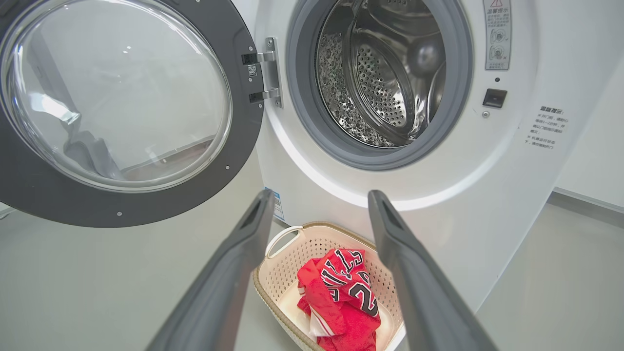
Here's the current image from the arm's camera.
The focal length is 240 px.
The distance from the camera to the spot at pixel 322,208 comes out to 55.6 cm.
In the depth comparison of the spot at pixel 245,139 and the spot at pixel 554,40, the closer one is the spot at pixel 554,40.
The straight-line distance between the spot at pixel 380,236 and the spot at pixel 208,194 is 45.4 cm.
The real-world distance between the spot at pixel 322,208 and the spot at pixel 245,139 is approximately 22.7 cm.
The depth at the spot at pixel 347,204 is 49.4 cm.
